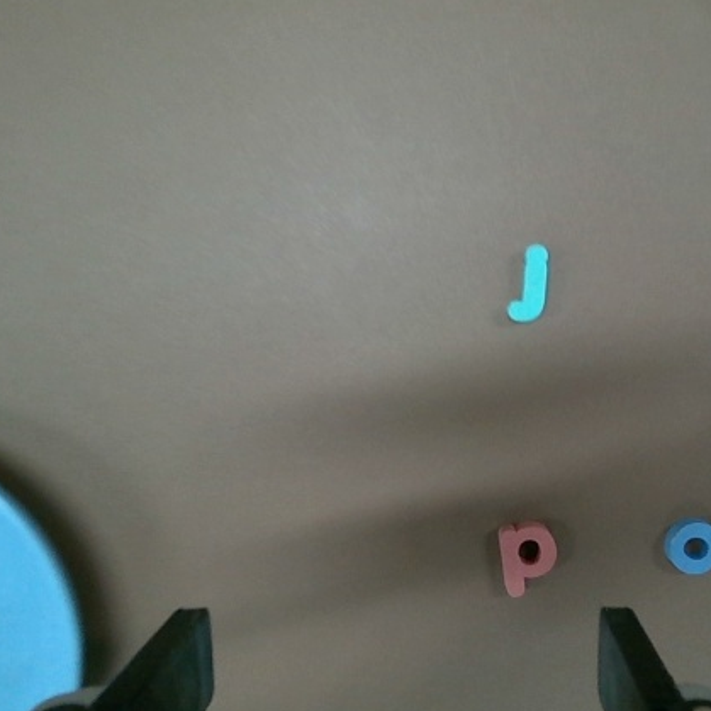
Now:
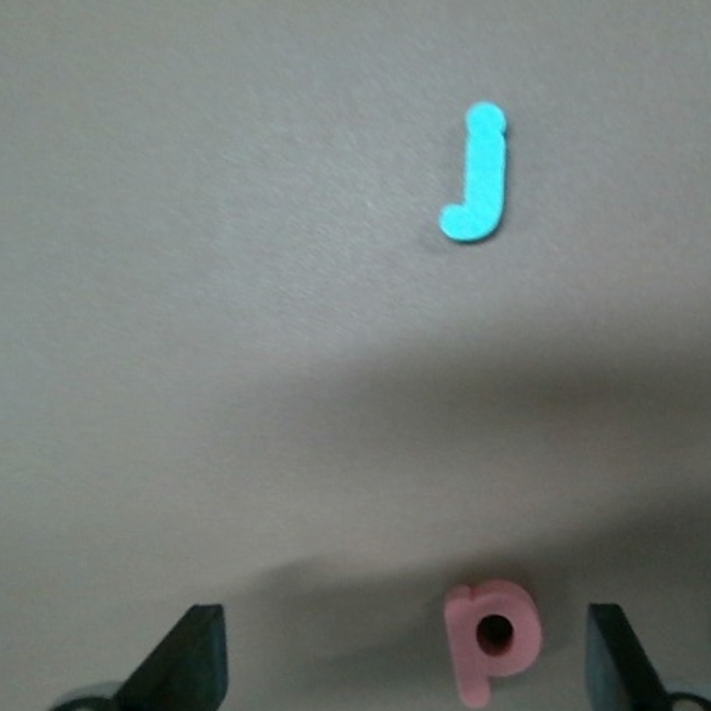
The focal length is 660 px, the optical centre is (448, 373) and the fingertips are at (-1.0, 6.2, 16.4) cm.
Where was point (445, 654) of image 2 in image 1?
[495, 562]
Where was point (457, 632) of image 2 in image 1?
[506, 550]
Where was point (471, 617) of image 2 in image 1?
[515, 541]
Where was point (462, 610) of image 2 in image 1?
[509, 537]
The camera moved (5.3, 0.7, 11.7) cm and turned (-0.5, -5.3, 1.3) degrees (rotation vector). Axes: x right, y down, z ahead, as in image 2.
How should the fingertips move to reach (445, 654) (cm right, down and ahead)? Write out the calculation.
In image 1: (495, 562)
Lens distortion: small
With the camera's turn undone = (495, 562) rotated by (0.5, 5.3, -1.3) degrees = (561, 556)
Parallax in x = 561 - 445 = 116 px
Pixels from centre = 561 - 448 = 113 px
Depth = (focal length · move right - pixels from centre · move ahead) / parallax = (660 · 5.3 - 113 · 11.7) / 116 = (3498 - 1322.1) / 116 = 2175.9 / 116 = 18.8 cm
Right of the camera = (x - centre x) · depth / focal length = (445 - 448) · 18.8 / 660 = -0.1 cm
Down from the camera = (y - centre y) · depth / focal length = (654 - 373) · 18.8 / 660 = 8.0 cm
From the fingertips = (right, down, depth) - fingertips = (-0.1, 8.0, 18.8) - (-1.0, 6.2, 16.4) = (0.9, 1.8, 2.4) cm
Between the fingers? no
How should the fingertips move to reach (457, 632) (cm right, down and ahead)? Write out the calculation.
In image 1: (506, 550)
Lens distortion: small
With the camera's turn undone = (506, 550) rotated by (0.5, 5.3, -1.3) degrees = (572, 544)
Parallax in x = 572 - 457 = 115 px
Pixels from centre = 572 - 448 = 124 px
Depth = (focal length · move right - pixels from centre · move ahead) / parallax = (660 · 5.3 - 124 · 11.7) / 115 = (3498 - 1450.8) / 115 = 2047.2 / 115 = 17.8 cm
Right of the camera = (x - centre x) · depth / focal length = (457 - 448) · 17.8 / 660 = 0.2 cm
Down from the camera = (y - centre y) · depth / focal length = (632 - 373) · 17.8 / 660 = 7.0 cm
From the fingertips = (right, down, depth) - fingertips = (0.2, 7.0, 17.8) - (-1.0, 6.2, 16.4) = (1.2, 0.8, 1.4) cm
Between the fingers? maybe
